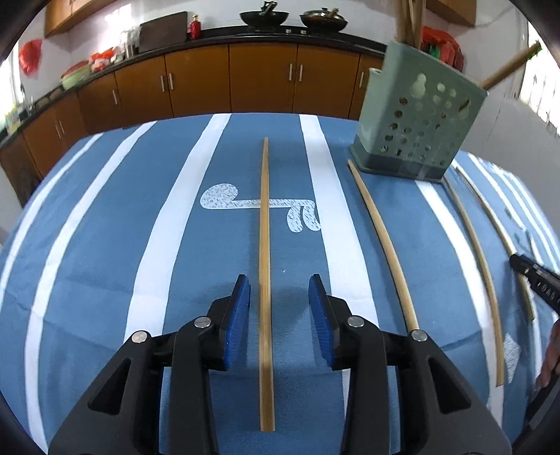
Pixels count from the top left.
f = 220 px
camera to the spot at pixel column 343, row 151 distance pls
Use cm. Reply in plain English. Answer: Roughly 24.4 centimetres from the viewpoint.
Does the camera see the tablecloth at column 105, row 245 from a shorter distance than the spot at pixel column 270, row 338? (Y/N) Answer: N
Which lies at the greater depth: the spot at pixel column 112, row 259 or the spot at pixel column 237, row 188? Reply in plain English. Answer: That's the spot at pixel column 237, row 188.
